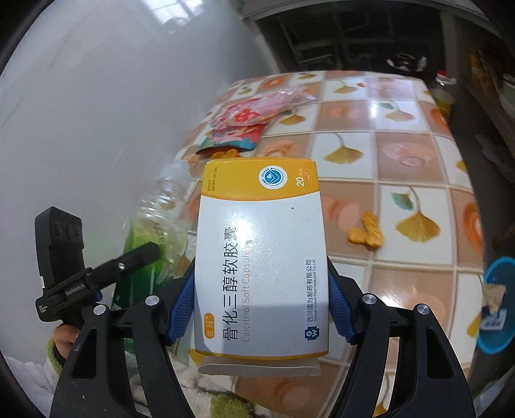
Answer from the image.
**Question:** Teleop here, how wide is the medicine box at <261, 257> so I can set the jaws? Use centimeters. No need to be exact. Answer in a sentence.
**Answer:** The real-world width of the medicine box at <261, 257> is close to 7 centimeters.

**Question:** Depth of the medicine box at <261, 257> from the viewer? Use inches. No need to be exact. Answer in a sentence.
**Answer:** The depth of the medicine box at <261, 257> is 4 inches.

